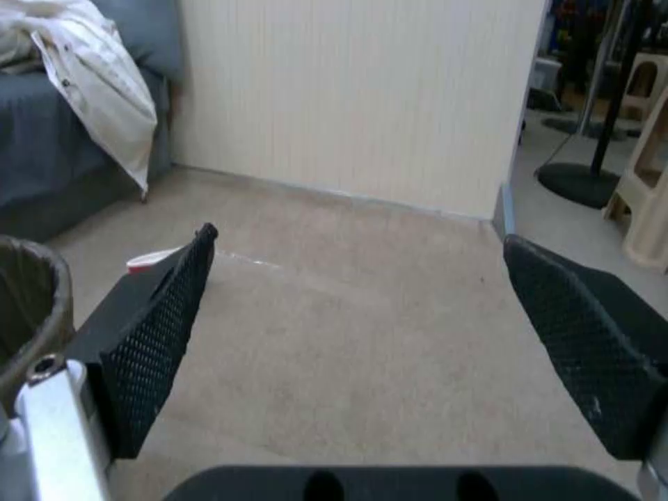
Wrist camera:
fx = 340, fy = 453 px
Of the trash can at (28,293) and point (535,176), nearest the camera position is the trash can at (28,293).
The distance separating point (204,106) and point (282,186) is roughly 0.344 metres.
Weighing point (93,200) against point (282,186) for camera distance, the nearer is point (93,200).
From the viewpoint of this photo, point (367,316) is 0.719 metres away.
